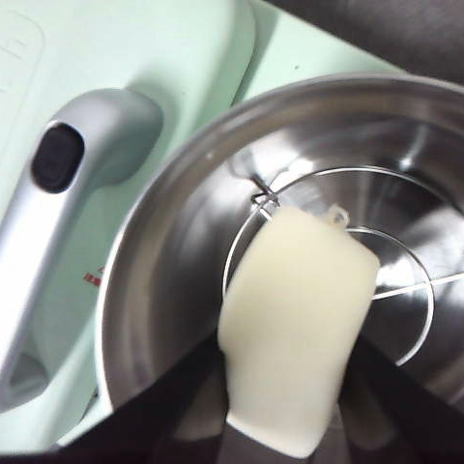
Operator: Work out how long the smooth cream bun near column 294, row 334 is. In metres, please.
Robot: Roughly 0.056 m at its longest.
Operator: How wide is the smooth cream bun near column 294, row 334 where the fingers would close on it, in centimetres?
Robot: Around 3.2 cm, I'd say.
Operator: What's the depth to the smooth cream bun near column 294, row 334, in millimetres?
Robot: The smooth cream bun near column 294, row 334 sits about 101 mm away.
